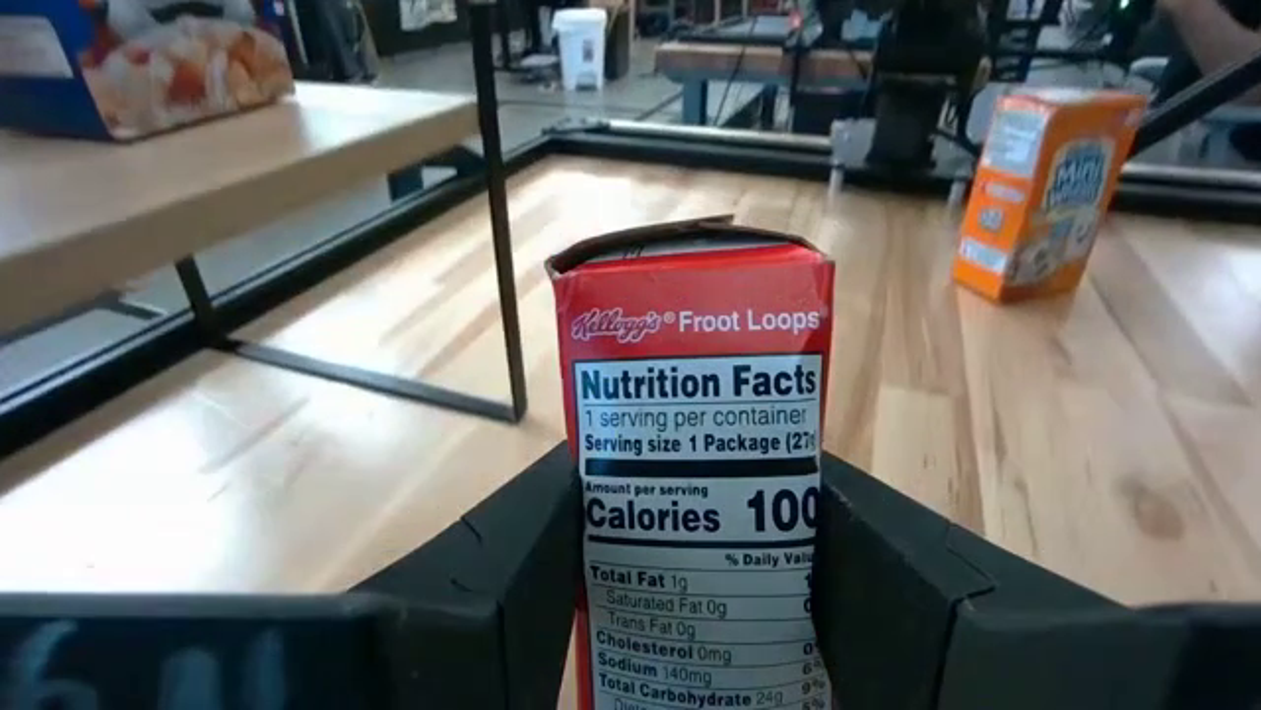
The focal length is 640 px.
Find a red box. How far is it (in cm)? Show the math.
Location: (694, 298)
Edge pixels: (578, 464), (816, 462)
Size in pixels = √((816 - 578)² + (464 - 462)²) = 238 px
Actual size ≈ 3.3 cm
Depth = focal length · actual size / size in pixels = 640 · 3.3 / 238 = 8.9 cm
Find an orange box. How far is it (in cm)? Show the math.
Location: (1061, 129)
Edge pixels: (1000, 301), (1077, 88)
Size in pixels = √((1077 - 1000)² + (301 - 88)²) = 226 px
Actual size ≈ 12.7 cm
Depth = focal length · actual size / size in pixels = 640 · 12.7 / 226 = 36.0 cm
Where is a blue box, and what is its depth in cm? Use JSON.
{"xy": [125, 70], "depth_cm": 16.7}
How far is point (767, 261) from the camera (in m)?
0.084
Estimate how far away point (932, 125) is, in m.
0.580
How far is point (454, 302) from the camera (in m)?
0.413
